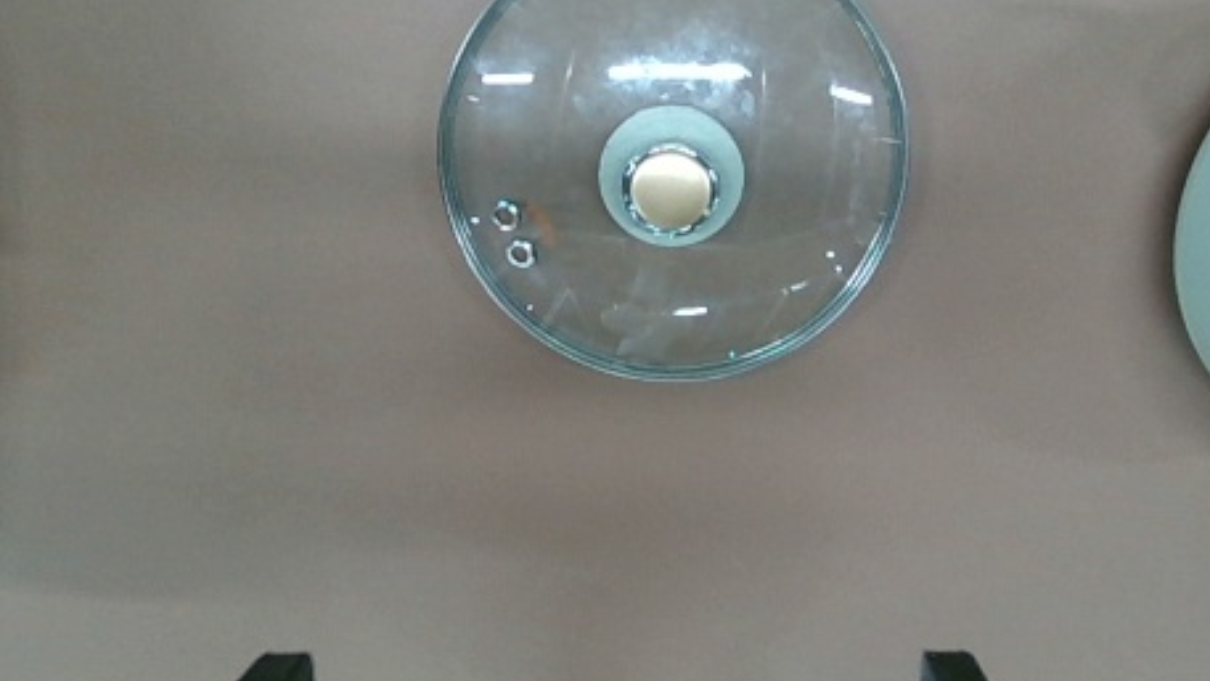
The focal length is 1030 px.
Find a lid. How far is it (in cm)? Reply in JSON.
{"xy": [673, 131], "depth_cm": 48.9}
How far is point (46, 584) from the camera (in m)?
0.60
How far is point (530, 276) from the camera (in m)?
0.55
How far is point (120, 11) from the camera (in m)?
0.50
